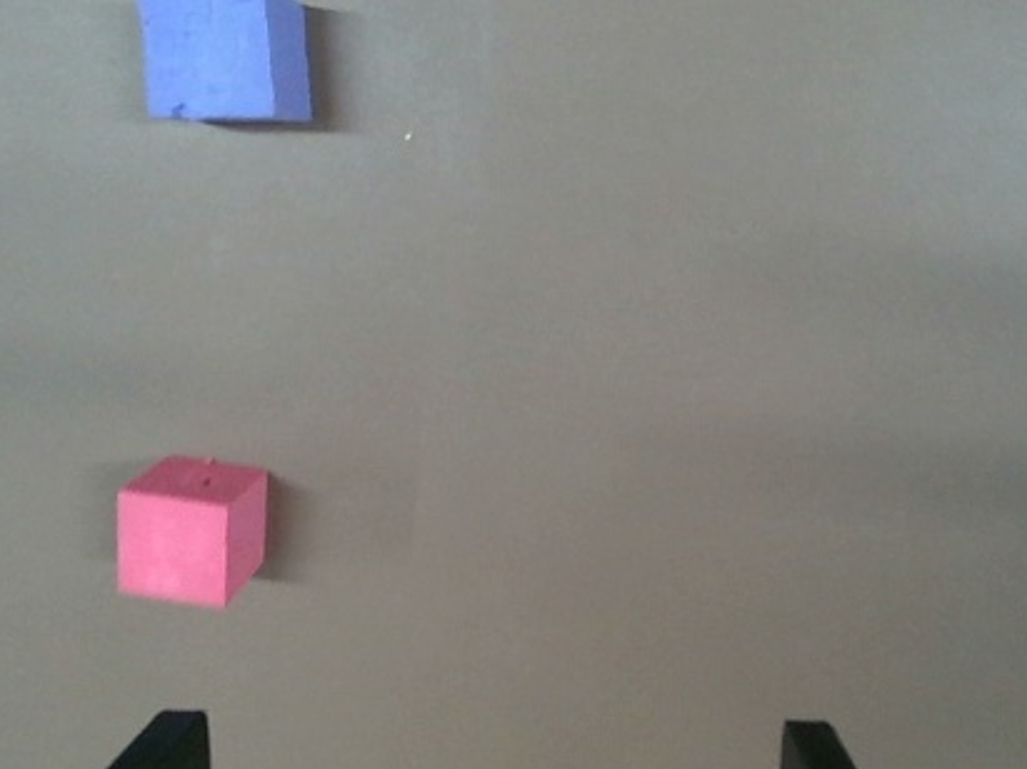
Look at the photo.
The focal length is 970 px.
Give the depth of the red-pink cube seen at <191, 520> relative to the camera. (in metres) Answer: Approximately 0.508m.
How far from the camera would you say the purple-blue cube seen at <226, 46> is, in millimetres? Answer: The camera is 446mm from the purple-blue cube seen at <226, 46>.
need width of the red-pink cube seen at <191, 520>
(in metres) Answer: Maybe 0.076m.
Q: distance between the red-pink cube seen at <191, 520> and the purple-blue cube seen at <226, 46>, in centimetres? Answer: That's roughly 23.8cm.
